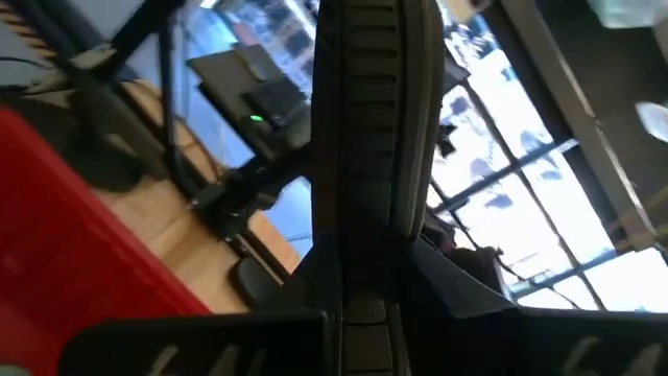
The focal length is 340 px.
> Looking at this photo, what's the depth of the surface at column 352, row 180?
9.1 centimeters
> Camera-to-surface at column 127, row 18 range?
61.7 centimeters
> Of the surface at column 76, row 214 and the surface at column 139, row 55, which lies nearer to the camera?
The surface at column 76, row 214
> Compare the depth of the surface at column 141, row 213 and the surface at column 382, row 318. Which is farther?
The surface at column 141, row 213
> At what distance from the camera does the surface at column 308, row 303 appear?
6.2 centimeters
